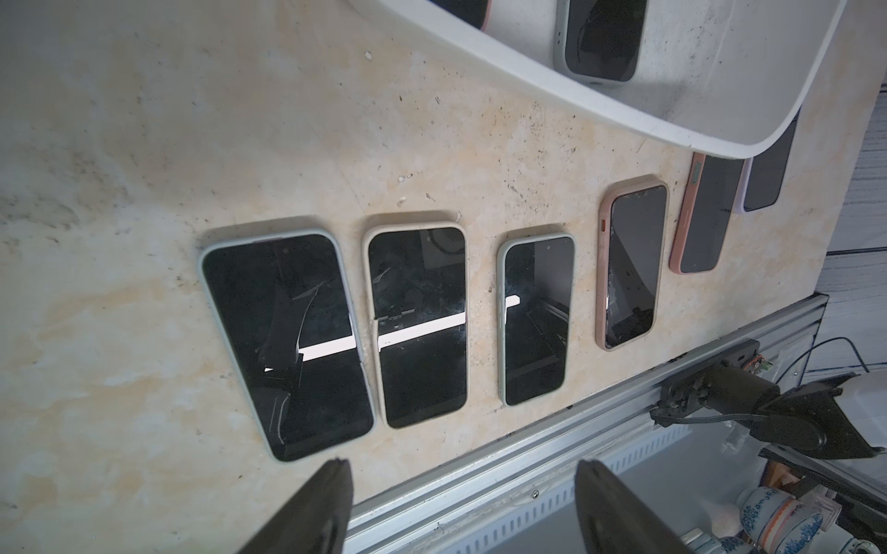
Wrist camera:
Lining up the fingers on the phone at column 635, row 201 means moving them 16.5 centimetres right and 2.9 centimetres up.
